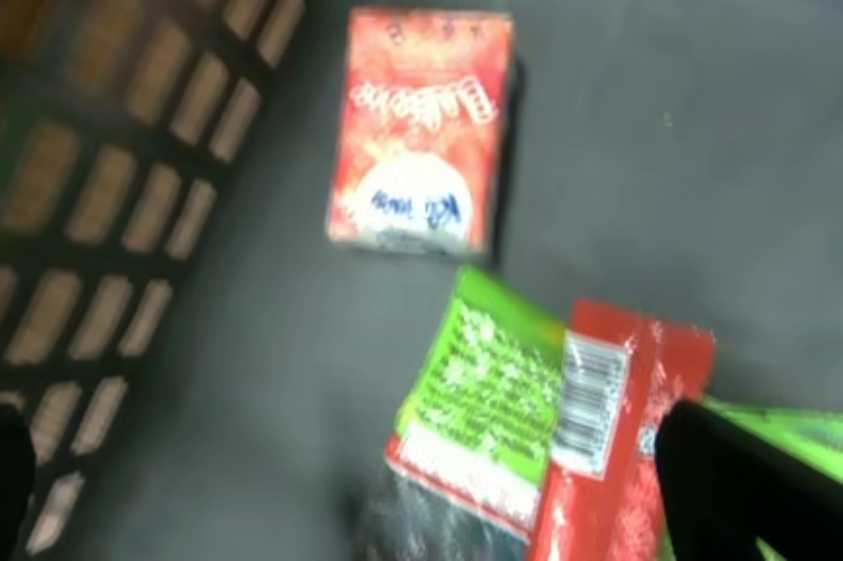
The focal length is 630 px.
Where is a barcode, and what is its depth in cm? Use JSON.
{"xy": [593, 369], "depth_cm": 16.1}
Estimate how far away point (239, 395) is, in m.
0.220
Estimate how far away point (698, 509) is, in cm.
8.4
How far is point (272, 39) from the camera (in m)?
0.206
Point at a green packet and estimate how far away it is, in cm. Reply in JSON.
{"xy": [476, 416], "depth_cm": 18.8}
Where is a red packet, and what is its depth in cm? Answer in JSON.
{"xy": [430, 55], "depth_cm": 19.8}
